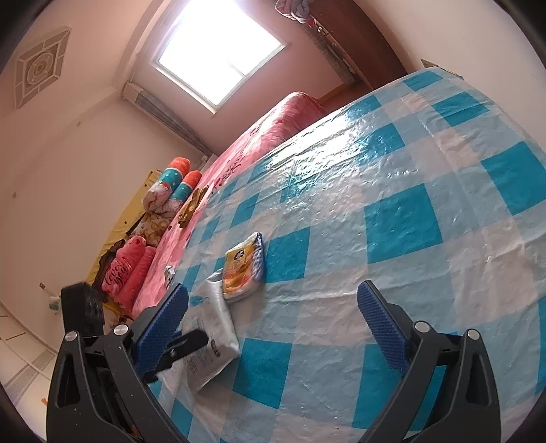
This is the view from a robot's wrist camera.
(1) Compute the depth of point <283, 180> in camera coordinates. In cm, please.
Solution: 30.6 cm
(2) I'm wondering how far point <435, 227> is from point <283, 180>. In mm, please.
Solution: 227 mm
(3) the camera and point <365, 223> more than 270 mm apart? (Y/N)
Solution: N
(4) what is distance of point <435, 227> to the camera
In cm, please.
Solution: 11.0 cm
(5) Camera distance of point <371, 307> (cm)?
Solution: 9.0 cm
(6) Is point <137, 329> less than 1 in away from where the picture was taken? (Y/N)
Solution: N
